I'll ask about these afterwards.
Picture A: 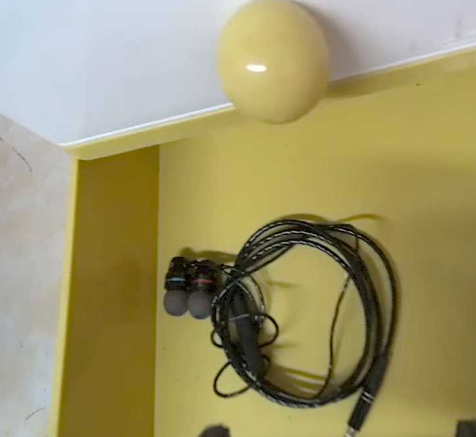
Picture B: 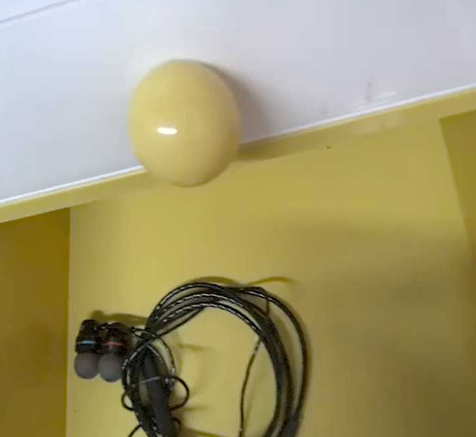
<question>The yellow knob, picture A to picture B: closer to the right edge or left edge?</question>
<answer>Left edge.</answer>
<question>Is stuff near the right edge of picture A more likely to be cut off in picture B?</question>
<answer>No.</answer>
